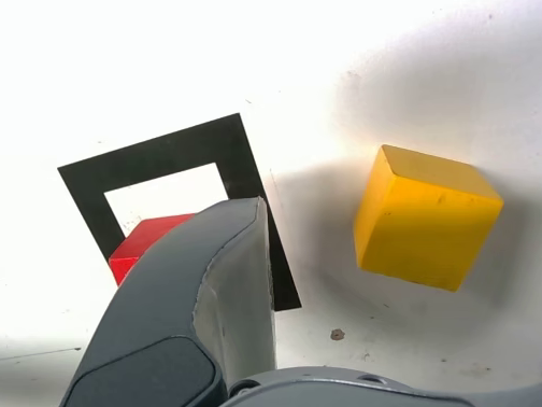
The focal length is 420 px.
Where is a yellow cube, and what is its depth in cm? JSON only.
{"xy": [429, 209], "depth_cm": 14.9}
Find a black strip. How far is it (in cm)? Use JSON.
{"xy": [218, 141], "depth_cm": 19.0}
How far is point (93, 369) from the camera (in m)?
0.072
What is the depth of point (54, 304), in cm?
25.3
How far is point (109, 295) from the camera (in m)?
0.243
